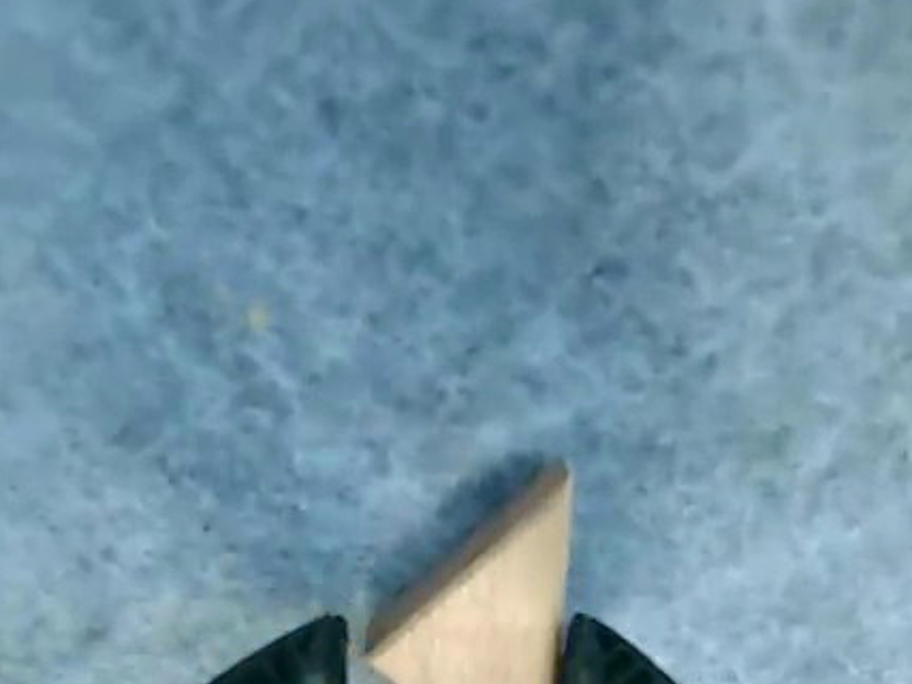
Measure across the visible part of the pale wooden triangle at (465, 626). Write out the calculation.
Actual size ≈ 2.4 cm
Opposite edges: (370, 620), (560, 633)
Apparent size = √((560 − 370)² + (633 − 620)²) = 190 px
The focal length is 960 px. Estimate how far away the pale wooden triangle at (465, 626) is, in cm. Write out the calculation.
Distance = focal length × actual size / apparent size = 960 × 2.4 / 190 = 12.1 cm
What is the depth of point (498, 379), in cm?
11.3
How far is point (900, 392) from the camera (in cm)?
11.6
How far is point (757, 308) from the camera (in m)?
0.111
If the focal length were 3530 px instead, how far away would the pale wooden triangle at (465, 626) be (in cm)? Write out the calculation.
Distance = focal length × actual size / apparent size = 3530 × 2.4 / 190 = 44.6 cm
